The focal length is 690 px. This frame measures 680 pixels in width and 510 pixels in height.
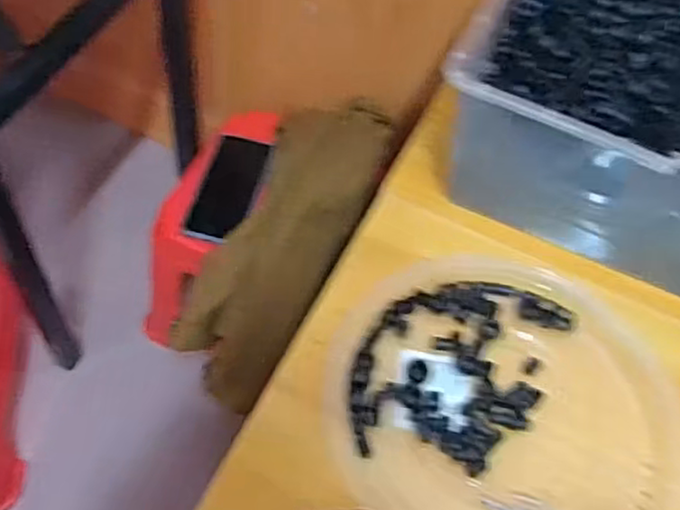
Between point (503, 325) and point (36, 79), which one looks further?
point (36, 79)

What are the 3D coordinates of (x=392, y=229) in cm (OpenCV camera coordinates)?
(3.8, -2.1, 56.0)

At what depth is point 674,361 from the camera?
522 mm

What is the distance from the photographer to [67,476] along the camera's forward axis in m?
0.93

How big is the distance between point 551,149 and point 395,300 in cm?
16.3

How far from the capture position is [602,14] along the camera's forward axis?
23.51 inches

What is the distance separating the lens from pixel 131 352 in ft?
3.35

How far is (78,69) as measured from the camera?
110.0cm

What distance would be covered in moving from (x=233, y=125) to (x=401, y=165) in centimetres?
37.1

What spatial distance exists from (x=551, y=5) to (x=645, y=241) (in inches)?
8.17

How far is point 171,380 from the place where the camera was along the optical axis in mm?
1035

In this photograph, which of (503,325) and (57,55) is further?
(57,55)

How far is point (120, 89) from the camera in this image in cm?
112.3

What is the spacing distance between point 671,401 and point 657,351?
36mm

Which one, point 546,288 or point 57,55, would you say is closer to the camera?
point 546,288

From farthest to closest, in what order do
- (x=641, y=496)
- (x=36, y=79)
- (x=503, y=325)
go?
(x=36, y=79) → (x=503, y=325) → (x=641, y=496)

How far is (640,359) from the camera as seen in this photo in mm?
525

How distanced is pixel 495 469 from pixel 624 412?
0.11 meters

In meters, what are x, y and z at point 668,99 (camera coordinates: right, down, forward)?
(0.248, -0.121, 0.566)

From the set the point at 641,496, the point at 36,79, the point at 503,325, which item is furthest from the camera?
the point at 36,79

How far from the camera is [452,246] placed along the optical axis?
0.56 metres

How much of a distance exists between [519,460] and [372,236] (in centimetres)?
19.3

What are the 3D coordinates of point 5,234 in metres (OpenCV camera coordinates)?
(-0.347, -0.022, 0.674)
